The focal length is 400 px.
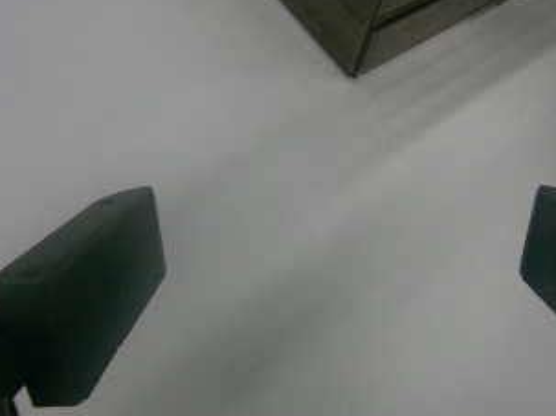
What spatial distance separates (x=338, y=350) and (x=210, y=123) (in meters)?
0.120

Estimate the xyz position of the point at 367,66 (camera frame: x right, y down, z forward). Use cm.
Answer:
(4.8, -7.6, 21.0)

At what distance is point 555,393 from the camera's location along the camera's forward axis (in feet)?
0.516

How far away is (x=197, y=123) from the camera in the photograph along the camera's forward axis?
0.195 m

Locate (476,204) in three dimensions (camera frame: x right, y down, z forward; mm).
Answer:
(99, -2, 190)

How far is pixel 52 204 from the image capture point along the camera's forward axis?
0.174 m

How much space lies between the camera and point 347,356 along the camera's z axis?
158 millimetres

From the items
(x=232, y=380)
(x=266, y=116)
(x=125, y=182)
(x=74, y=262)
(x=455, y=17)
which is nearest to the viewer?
(x=74, y=262)

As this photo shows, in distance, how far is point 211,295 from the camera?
0.538 ft

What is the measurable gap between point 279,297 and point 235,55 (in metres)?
0.130

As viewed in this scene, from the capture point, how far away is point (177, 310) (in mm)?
161

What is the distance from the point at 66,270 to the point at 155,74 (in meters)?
0.163

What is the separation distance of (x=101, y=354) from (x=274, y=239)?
0.108 m

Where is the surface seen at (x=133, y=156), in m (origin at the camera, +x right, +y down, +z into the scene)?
(-0.065, -0.023, 0.186)

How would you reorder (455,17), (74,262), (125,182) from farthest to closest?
(455,17), (125,182), (74,262)

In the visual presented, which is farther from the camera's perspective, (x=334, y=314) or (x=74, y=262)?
(x=334, y=314)

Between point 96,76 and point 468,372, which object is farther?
point 96,76

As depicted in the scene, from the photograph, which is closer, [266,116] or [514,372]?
[514,372]

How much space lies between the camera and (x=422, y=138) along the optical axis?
0.666ft

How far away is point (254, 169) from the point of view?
0.188 m

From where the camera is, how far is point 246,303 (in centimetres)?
16.4

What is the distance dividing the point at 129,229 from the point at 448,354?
0.462 feet

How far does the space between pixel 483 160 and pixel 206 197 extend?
143 millimetres
